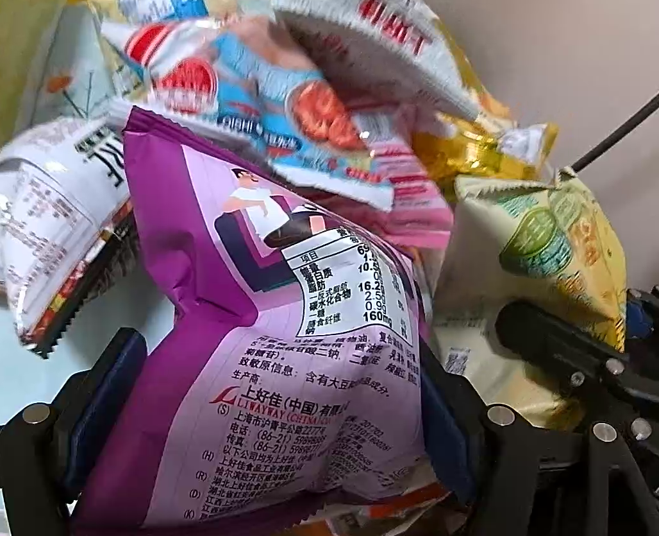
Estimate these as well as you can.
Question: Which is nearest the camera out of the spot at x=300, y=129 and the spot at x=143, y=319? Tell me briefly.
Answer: The spot at x=300, y=129, I think.

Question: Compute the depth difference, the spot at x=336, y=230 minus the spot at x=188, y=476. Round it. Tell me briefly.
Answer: Roughly 2 cm.

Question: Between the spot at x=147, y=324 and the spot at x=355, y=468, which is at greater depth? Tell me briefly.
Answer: It's the spot at x=147, y=324.

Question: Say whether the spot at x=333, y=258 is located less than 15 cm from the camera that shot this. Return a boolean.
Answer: True

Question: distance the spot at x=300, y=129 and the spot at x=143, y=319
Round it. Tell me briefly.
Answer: I'd say 12 cm.

